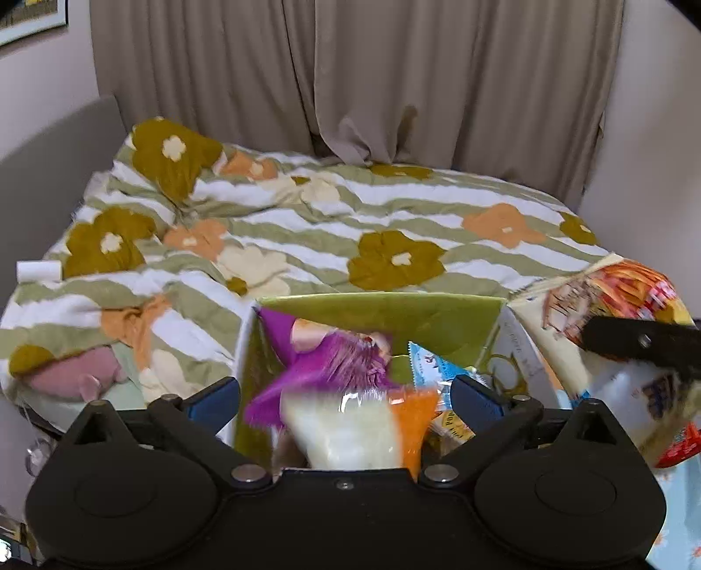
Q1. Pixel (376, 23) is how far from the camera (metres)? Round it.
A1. 0.76 m

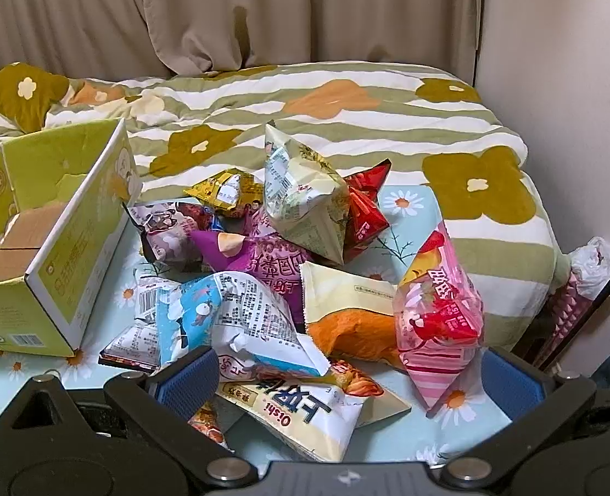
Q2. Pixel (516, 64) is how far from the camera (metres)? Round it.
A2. 0.99 m

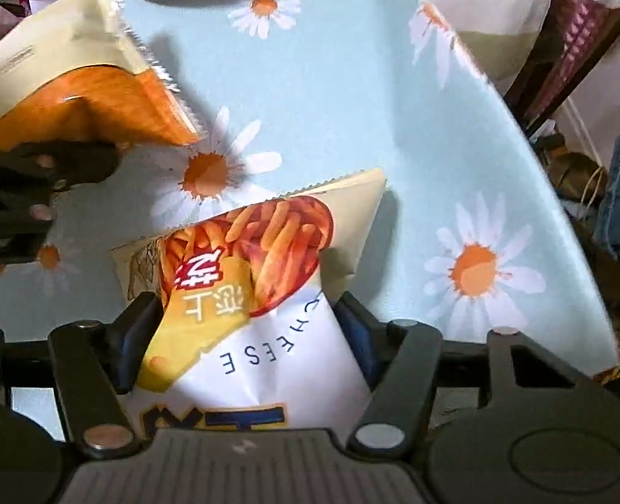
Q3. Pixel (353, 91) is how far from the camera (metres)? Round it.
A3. 0.19 m

